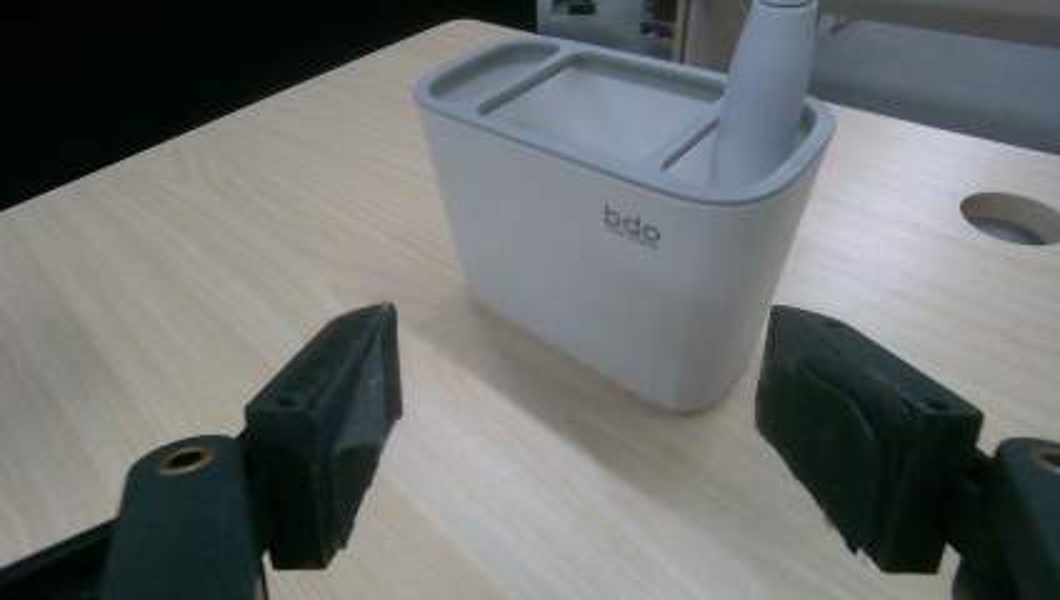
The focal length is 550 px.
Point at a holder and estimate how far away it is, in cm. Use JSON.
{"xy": [598, 273], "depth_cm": 19.5}
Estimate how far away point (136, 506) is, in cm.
5.5
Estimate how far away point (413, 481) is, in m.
0.219
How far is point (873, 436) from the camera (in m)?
0.071
